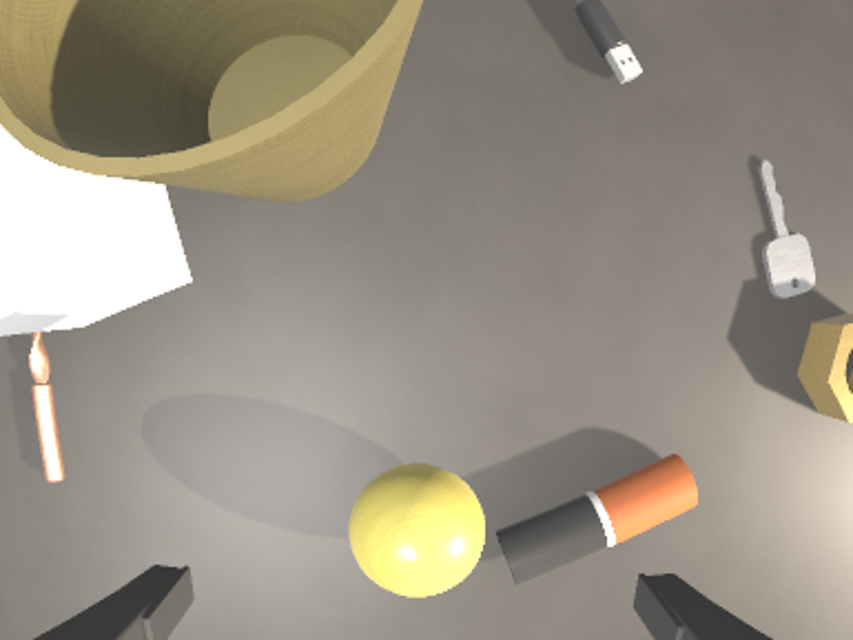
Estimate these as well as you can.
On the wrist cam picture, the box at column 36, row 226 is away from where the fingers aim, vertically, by 7 cm up.
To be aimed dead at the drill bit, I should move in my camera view up.
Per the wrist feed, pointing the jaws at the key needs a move up.
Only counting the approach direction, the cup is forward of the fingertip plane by 6 cm.
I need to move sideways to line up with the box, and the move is 9 cm left.
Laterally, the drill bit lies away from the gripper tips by 14 cm left.
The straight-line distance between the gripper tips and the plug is 18 cm.
